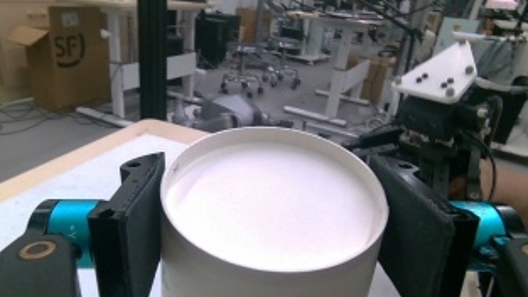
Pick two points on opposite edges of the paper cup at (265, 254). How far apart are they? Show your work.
Actual size ≈ 4.9 cm
Endpoints: (162, 252), (374, 258)
Apparent size = √((374 - 162)² + (258 - 252)²) = 212 px
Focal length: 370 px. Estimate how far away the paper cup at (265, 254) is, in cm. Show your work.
Depth = focal length × actual size / apparent size = 370 × 4.9 / 212 = 8.6 cm
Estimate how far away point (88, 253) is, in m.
0.078
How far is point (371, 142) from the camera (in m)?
0.330
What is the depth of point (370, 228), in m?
0.084
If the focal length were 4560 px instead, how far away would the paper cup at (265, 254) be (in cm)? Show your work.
Depth = focal length × actual size / apparent size = 4560 × 4.9 / 212 = 105.4 cm
